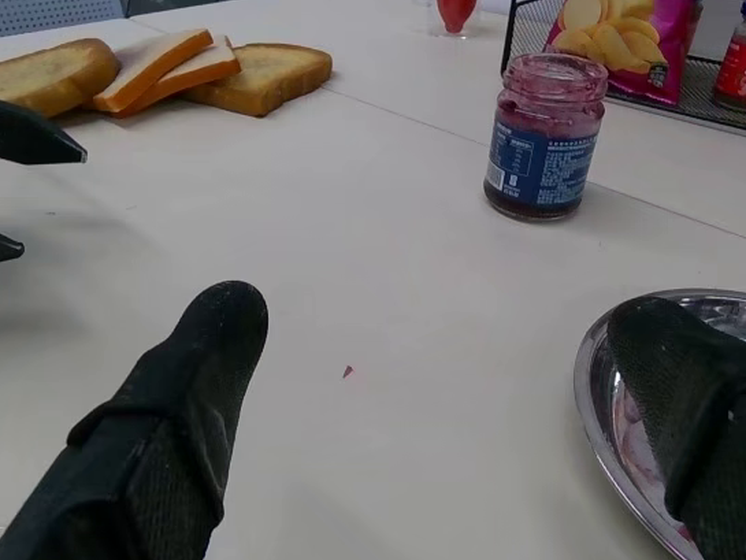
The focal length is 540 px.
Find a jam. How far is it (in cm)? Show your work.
Position in the image: (550, 110)
Edges: (523, 217), (563, 55)
Size in pixels = sqrt((563 - 523)^2 + (217 - 55)^2) = 167 px
Actual size: about 9.0 cm
Depth = focal length * actual size / size in pixels = 540 * 9.0 / 167 = 29.1 cm
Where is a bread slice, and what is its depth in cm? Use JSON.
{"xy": [149, 58], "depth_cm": 42.4}
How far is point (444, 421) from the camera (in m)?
0.20
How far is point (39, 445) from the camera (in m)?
0.18
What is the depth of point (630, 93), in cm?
48.0
